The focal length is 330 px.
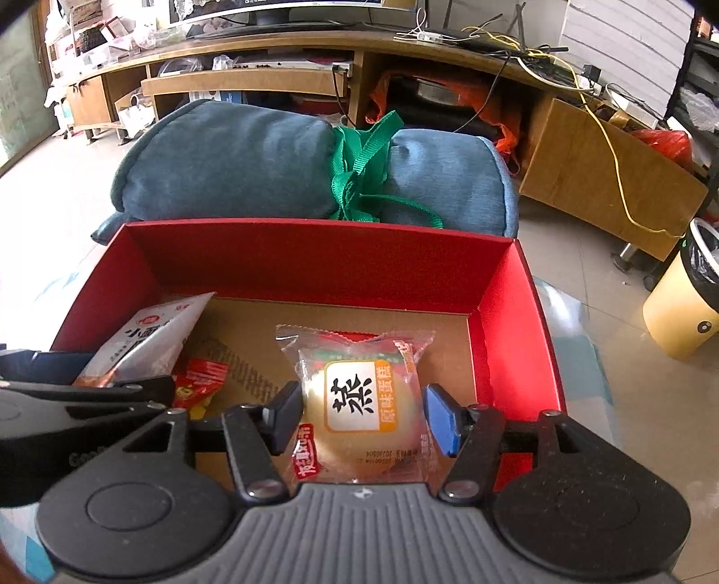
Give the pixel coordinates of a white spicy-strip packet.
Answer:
(148, 336)

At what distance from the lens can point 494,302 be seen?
21.3 centimetres

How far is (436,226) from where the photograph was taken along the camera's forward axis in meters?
0.244

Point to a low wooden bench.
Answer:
(268, 81)

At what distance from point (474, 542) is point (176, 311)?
0.699 feet

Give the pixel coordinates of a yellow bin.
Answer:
[684, 304]

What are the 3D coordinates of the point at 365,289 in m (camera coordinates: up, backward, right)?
(0.016, -0.228, 0.001)

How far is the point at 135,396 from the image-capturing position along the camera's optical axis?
0.114m

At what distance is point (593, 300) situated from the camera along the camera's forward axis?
0.638 m

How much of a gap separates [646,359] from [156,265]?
2.873 ft

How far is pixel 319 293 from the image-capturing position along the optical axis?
0.764 ft

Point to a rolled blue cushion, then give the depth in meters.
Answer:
(268, 165), 0.238 meters

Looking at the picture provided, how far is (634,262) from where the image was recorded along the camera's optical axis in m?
0.718

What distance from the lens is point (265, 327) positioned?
0.225 m

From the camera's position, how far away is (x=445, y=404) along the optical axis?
0.108m

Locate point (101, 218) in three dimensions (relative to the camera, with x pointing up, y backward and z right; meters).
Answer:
(0.270, -0.713, -0.750)

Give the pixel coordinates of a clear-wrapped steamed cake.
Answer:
(359, 399)

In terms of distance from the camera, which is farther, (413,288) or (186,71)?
(186,71)

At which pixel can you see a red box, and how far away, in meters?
(315, 256), 0.210 meters

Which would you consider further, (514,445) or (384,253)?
(384,253)

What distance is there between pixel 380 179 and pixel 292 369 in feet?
0.534

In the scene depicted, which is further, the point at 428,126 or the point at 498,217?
the point at 428,126

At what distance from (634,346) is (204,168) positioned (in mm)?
833
